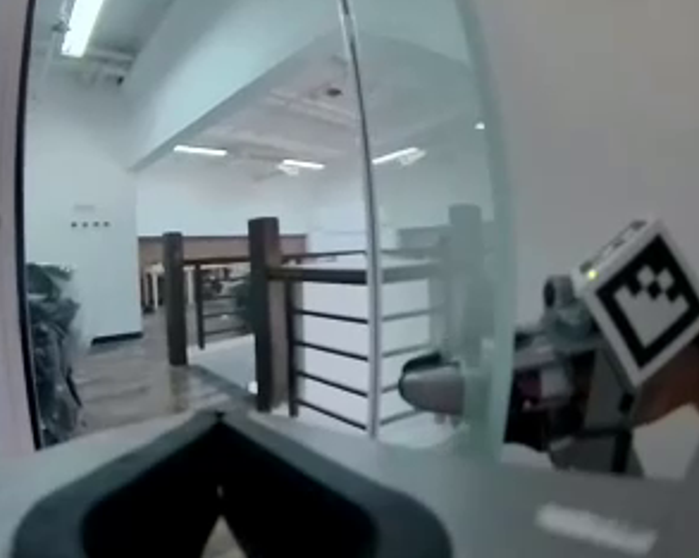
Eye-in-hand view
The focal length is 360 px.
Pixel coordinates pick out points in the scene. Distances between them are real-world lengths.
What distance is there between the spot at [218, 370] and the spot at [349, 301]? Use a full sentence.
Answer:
The real-world distance between the spot at [218, 370] and the spot at [349, 301] is approximately 1.64 metres.
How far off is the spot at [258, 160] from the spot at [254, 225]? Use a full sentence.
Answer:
Measured point to point, the spot at [254, 225] and the spot at [258, 160] are 2.93 metres apart.
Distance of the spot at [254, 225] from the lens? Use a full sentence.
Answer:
The spot at [254, 225] appears at a camera distance of 1.98 metres.
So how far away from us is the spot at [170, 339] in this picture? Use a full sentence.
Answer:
The distance between the camera and the spot at [170, 339] comes out to 2.84 metres.
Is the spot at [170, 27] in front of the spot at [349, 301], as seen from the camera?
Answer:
no
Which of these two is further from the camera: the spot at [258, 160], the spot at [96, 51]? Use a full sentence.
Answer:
Between the spot at [258, 160] and the spot at [96, 51], the one lying at greater depth is the spot at [258, 160].
